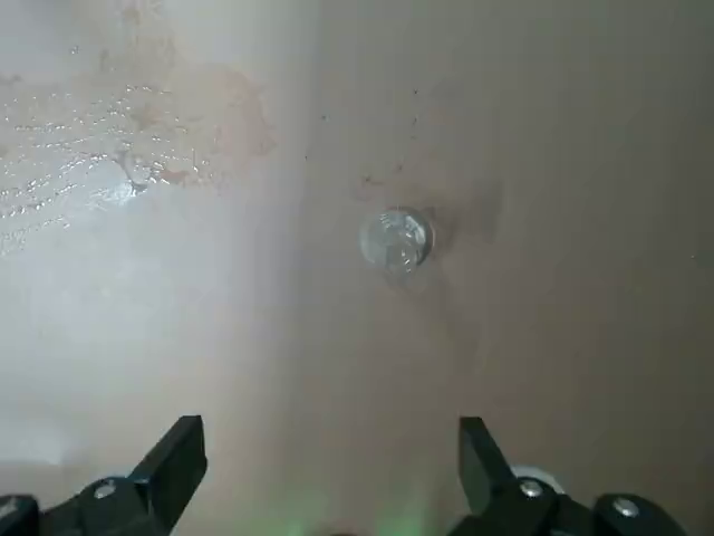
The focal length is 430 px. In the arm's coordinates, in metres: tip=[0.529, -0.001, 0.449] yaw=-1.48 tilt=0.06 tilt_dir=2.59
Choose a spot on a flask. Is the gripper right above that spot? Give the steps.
Flask: pixel (395, 240)
Spot straight below the gripper: (364, 256)
Gap right in the picture: about 0.042 m
Gap up in the picture: about 0.021 m
Picture right, in the arm's axes = (cos(yaw), sin(yaw)) = (cos(-1.48), sin(-1.48)) = (0.091, -0.996)
Picture up, in the arm's axes = (-sin(yaw), cos(yaw)) = (0.996, 0.091)
Move = gap right * picture right + gap up * picture up = 0.042 * (0.091, -0.996) + 0.021 * (0.996, 0.091) = (0.025, -0.040) m
Goal = tip + move = (0.529, -0.001) + (0.025, -0.040) = (0.554, -0.041) m
Length of the move = sqrt(0.025^2 + (-0.040)^2) = 0.047 m
Lined up (within 0.02 m)? 0.047 >= 0.02, so no
